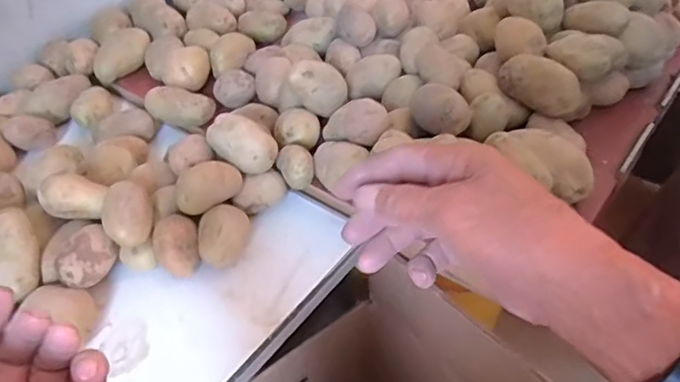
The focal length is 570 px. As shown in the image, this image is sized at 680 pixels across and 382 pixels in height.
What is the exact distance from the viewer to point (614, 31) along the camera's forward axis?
66.7cm

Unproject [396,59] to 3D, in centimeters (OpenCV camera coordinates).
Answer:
(7.1, -16.5, 71.3)

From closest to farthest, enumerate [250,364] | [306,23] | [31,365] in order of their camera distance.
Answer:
1. [31,365]
2. [250,364]
3. [306,23]

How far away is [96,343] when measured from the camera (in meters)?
0.533

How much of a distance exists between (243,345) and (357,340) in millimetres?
255

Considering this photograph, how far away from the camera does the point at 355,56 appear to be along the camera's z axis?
753 mm

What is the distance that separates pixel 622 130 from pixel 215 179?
0.485 m

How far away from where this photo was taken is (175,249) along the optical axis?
0.558m

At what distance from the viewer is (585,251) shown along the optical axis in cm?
26.5

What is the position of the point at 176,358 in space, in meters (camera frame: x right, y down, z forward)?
(-0.150, 0.154, 0.522)

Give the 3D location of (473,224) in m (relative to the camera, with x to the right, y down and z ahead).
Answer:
(0.067, 0.017, 0.286)

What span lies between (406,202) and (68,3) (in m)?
0.759

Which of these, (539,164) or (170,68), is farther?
(170,68)

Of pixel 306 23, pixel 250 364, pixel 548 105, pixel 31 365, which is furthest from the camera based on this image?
pixel 306 23

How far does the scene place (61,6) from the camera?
846 millimetres

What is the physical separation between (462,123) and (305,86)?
18.2cm

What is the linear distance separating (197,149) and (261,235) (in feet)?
0.372

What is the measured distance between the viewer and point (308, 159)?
61.5 centimetres

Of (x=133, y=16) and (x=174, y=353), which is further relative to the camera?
(x=133, y=16)

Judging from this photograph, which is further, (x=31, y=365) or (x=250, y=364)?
(x=250, y=364)

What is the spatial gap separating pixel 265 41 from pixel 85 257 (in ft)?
1.437

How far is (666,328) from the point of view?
0.253 metres

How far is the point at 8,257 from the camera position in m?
0.529
